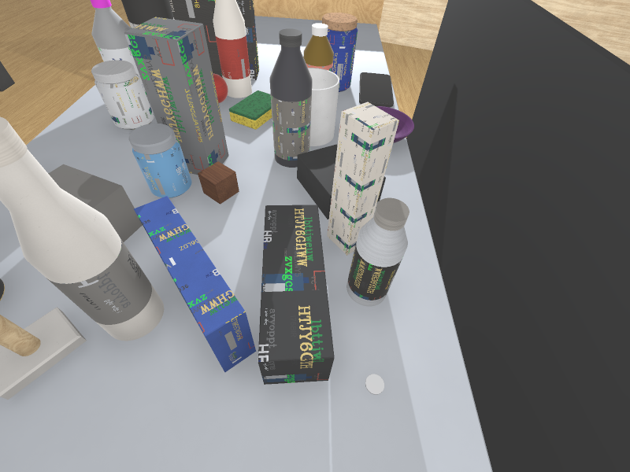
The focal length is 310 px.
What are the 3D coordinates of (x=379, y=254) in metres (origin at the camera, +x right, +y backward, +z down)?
(0.062, -0.298, 0.018)

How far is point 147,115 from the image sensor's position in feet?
1.93

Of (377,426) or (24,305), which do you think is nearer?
(377,426)

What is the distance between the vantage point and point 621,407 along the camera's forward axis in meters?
0.39

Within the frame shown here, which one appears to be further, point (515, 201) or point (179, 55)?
point (515, 201)

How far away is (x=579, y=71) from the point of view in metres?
0.48

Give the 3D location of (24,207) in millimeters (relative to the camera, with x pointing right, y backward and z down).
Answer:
(-189, -202, -19)

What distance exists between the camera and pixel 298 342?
271 millimetres

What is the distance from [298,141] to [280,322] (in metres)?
0.32

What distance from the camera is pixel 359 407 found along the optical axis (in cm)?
30.1

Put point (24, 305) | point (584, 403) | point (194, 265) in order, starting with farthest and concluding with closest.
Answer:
point (584, 403) > point (24, 305) > point (194, 265)

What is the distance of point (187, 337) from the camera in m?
0.34

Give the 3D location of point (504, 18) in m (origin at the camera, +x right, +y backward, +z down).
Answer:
(0.426, -0.700, -0.490)

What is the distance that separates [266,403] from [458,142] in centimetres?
85.9

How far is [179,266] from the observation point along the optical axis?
0.29m

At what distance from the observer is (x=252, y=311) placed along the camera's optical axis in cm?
36.1

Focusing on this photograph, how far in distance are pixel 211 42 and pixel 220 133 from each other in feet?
1.09

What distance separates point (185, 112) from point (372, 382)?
1.353 ft

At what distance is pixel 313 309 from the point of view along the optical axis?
0.29 meters

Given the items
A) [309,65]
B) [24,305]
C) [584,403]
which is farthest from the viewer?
[309,65]

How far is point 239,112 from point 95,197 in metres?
0.32

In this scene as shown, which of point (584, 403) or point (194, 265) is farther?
point (584, 403)

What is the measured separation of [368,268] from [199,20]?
66.8cm
